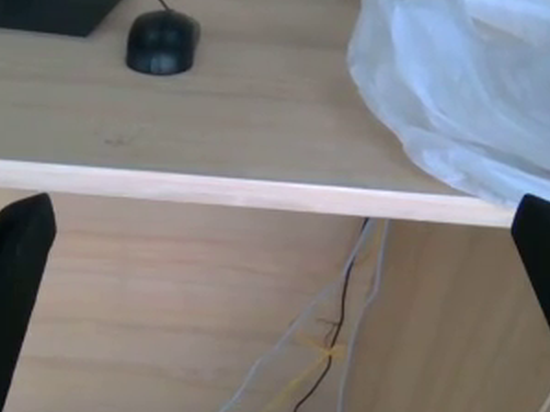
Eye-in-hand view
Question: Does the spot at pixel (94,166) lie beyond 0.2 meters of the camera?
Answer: Yes

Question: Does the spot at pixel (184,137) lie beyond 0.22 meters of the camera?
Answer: Yes

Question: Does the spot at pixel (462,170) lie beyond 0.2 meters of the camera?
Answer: Yes

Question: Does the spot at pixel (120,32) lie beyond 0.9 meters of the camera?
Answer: No

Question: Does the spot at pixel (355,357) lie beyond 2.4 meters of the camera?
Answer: No

